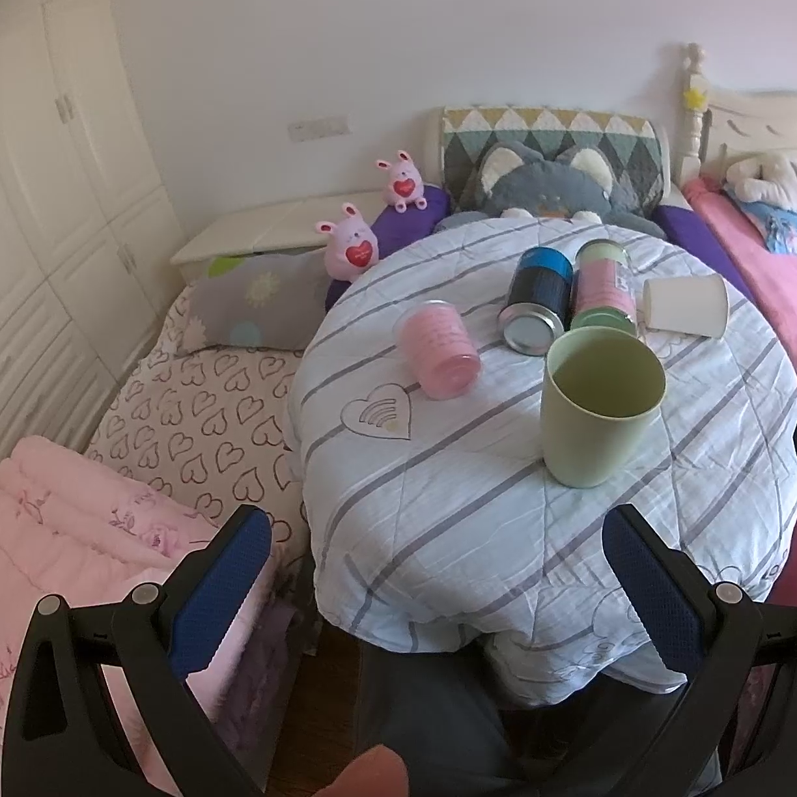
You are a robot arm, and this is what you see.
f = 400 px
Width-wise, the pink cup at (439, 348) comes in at 0.06 meters.
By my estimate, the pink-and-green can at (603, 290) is 0.34 meters from the camera.
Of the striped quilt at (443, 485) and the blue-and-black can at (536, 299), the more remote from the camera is the blue-and-black can.
